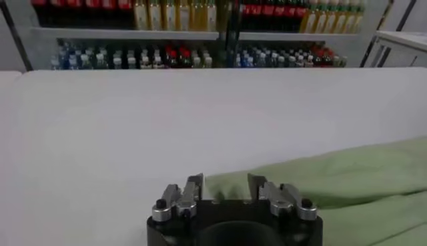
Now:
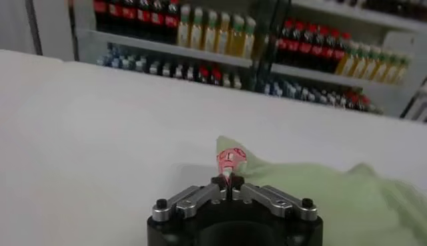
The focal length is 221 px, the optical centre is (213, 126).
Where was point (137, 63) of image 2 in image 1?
[97, 56]
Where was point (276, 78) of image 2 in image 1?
[244, 46]
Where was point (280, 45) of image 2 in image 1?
[244, 11]
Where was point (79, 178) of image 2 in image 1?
[99, 201]
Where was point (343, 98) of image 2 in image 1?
[309, 54]
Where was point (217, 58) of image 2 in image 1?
[182, 36]
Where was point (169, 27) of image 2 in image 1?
[123, 9]
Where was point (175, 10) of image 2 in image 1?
out of view
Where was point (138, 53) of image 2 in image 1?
[95, 45]
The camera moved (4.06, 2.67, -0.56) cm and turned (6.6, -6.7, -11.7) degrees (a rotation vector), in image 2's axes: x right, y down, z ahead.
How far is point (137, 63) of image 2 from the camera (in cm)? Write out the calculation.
Match in image 1: (97, 56)
Lens distortion: small
Without the rotation = (97, 56) rotated by (-6.6, 6.7, 11.7) degrees = (144, 68)
Parallax in x = 144 − 137 = 7 px, too small to triangulate
Depth by eye ≈ 126.6 cm
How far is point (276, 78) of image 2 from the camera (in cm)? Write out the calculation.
Match in image 1: (244, 46)
Lens distortion: small
Without the rotation = (244, 46) rotated by (-6.6, 6.7, 11.7) degrees = (282, 82)
Parallax in x = 282 − 276 = 6 px, too small to triangulate
Depth by eye ≈ 157.4 cm
